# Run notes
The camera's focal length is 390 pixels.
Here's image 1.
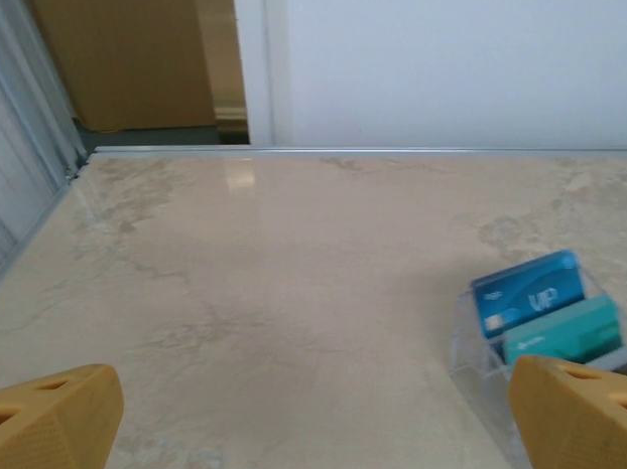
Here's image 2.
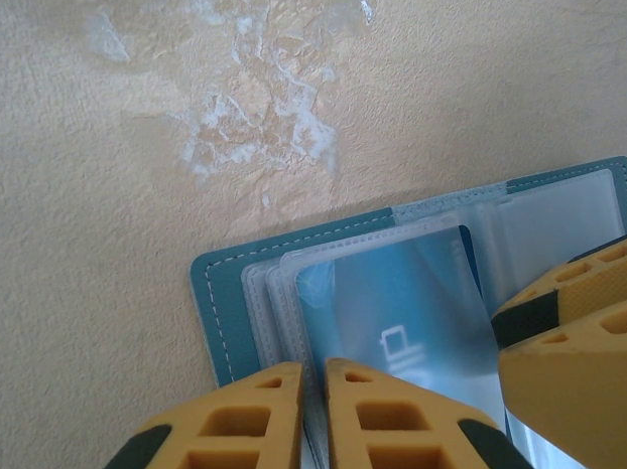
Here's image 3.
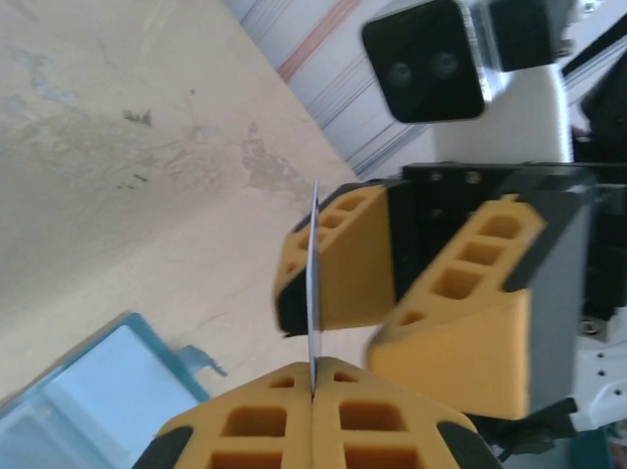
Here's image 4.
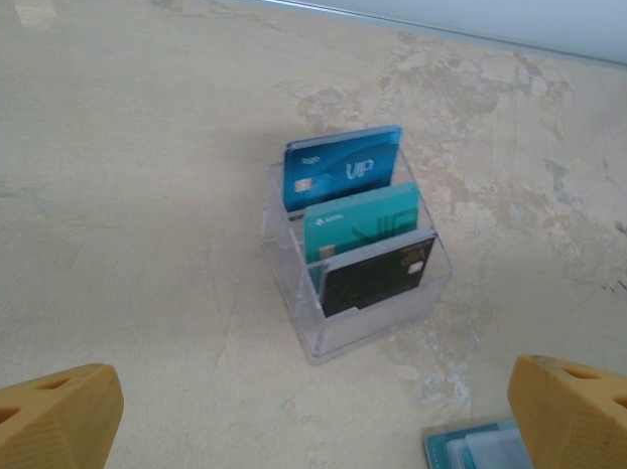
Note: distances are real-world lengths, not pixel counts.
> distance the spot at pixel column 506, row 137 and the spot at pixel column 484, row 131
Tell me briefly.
Around 2.8 centimeters.
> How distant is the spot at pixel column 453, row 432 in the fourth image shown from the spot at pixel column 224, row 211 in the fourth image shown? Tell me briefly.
Roughly 22.0 centimeters.
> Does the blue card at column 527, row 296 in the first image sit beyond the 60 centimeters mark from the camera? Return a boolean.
False
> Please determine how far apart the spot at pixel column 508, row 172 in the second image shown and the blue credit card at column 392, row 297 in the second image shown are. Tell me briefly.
They're about 6.8 centimeters apart.
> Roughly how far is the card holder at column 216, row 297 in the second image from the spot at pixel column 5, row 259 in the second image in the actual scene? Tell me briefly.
roughly 4.4 centimeters
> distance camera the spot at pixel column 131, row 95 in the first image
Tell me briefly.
I'd estimate 191.4 centimeters.
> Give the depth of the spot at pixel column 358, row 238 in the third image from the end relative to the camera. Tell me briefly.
About 10.4 centimeters from the camera.
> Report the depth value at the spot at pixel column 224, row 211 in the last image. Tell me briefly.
Close to 29.2 centimeters.
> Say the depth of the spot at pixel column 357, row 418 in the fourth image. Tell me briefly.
I'd say 24.9 centimeters.
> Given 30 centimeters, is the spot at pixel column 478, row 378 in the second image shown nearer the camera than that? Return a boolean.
True
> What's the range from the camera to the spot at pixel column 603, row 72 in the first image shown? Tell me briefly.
About 52.5 centimeters.
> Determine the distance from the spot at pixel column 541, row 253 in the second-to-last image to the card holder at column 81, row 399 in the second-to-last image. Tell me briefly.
25.3 centimeters
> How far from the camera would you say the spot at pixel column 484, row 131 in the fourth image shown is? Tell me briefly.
Around 42.2 centimeters.
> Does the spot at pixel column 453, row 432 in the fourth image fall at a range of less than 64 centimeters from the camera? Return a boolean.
True
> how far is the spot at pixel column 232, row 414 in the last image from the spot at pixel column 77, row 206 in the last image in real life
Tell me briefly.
Estimated: 17.2 centimeters.
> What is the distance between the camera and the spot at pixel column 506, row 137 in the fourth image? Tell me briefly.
42.8 centimeters from the camera.
